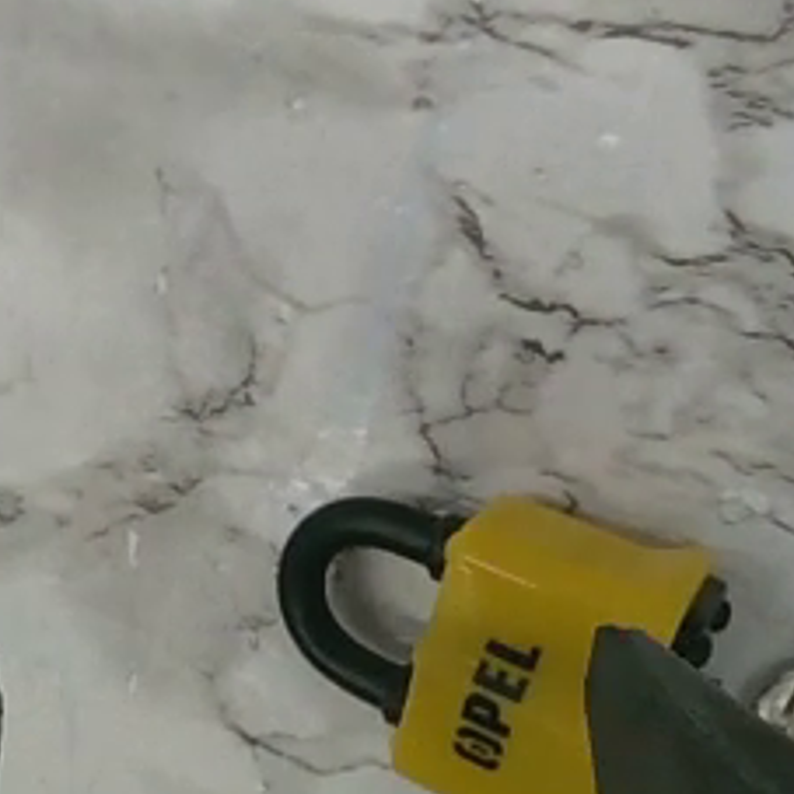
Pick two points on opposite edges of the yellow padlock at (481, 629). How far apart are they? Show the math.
Physical span ≈ 4.5 cm
Edge pixels: (402, 772), (549, 509)
Span in the image = √((549 − 402)² + (772 − 509)²) = 301 px
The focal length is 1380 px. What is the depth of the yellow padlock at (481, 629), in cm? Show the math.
Distance from the camera = focal length × physical span ÷ span in the image = 1380 × 4.5 ÷ 301 = 20.6 cm
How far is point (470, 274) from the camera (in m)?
0.21
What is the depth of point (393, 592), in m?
0.22
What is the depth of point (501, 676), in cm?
19.2
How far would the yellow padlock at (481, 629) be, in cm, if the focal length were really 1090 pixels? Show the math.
Distance from the camera = focal length × physical span ÷ span in the image = 1090 × 4.5 ÷ 301 = 16.3 cm
